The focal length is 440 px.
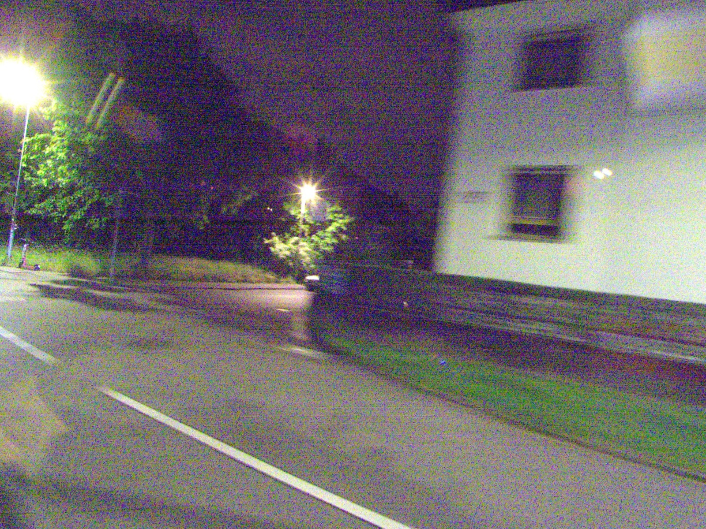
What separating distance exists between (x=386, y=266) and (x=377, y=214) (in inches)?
1603

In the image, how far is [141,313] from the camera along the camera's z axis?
10829mm

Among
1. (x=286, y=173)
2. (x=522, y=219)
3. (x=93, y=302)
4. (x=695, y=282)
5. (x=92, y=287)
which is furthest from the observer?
(x=286, y=173)

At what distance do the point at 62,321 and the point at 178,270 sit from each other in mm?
15173

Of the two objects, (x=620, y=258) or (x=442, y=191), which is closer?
(x=620, y=258)

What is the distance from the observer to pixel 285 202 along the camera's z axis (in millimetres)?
31390

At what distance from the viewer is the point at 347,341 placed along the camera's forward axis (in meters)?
8.68

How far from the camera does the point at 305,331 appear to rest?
1014 centimetres

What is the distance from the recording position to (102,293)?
46.1 ft

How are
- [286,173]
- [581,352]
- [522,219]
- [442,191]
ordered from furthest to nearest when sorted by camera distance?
[286,173], [442,191], [522,219], [581,352]

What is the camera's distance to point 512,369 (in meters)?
7.05

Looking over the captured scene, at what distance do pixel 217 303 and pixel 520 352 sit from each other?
10.7 meters

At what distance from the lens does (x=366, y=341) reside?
855cm

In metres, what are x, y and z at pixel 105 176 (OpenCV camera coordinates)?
(-9.56, -3.25, 17.32)

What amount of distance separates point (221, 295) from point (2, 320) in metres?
9.96

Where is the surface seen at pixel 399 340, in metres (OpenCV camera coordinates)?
(0.87, 1.39, 8.13)

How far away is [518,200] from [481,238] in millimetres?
1133

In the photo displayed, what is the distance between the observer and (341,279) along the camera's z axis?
31.2 ft

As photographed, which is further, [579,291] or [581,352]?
[579,291]

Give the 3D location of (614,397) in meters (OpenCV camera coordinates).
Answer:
(3.79, 1.86, 6.13)

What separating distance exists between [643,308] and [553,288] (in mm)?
1992

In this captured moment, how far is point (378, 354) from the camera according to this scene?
7556 millimetres

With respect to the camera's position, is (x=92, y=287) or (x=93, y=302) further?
(x=92, y=287)
